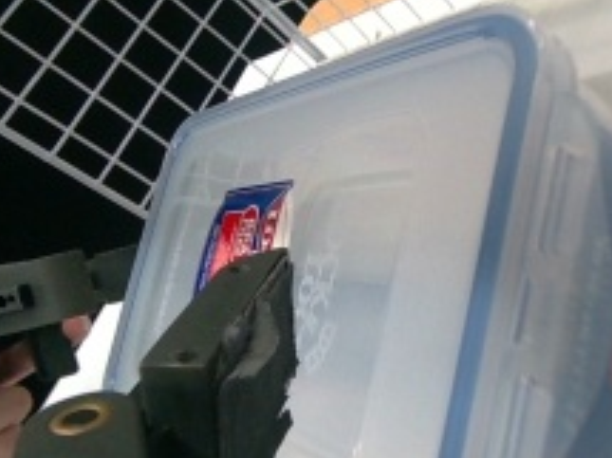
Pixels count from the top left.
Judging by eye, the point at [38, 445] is 7 cm from the camera.
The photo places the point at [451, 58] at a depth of 16 cm.
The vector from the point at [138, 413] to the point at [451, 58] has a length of 13 cm.
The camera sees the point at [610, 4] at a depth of 25 cm.
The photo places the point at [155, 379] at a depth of 8 cm.
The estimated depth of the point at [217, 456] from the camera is 8 cm.
